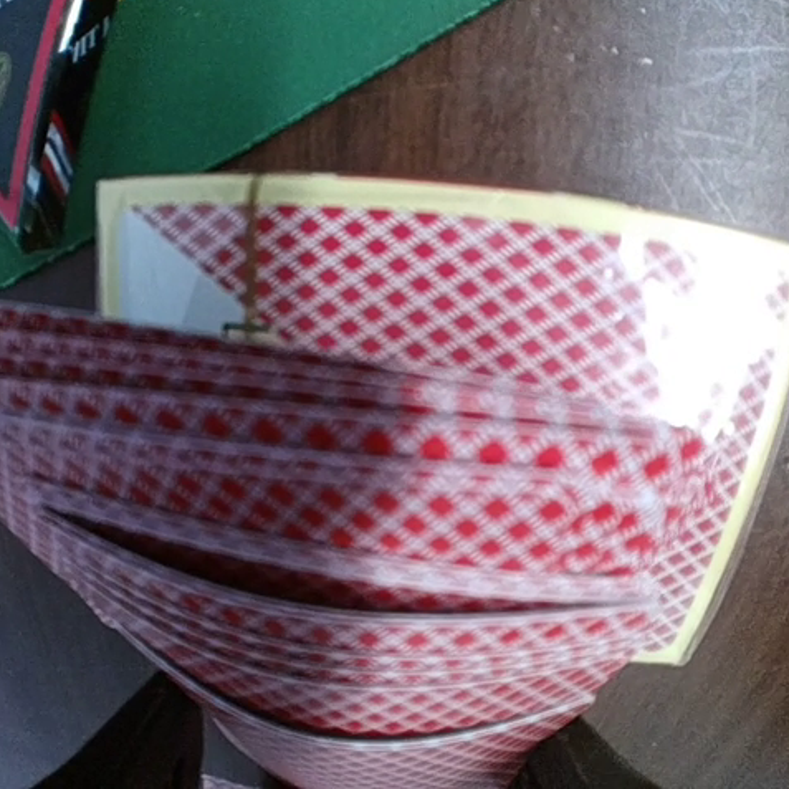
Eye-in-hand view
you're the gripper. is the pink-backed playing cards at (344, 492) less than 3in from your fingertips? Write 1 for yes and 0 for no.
1
